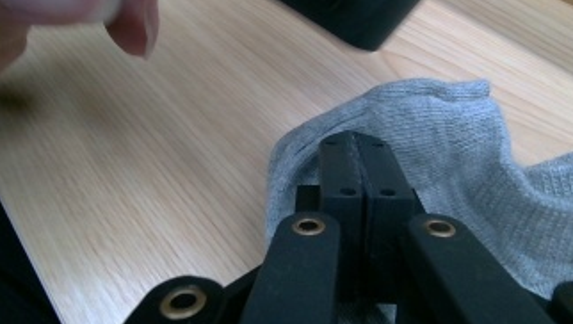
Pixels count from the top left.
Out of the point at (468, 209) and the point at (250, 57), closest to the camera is the point at (468, 209).
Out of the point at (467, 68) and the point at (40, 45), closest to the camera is the point at (467, 68).
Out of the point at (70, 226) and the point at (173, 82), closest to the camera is the point at (70, 226).
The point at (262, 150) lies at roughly 13 cm from the camera.
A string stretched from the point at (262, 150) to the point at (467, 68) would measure 9 cm.
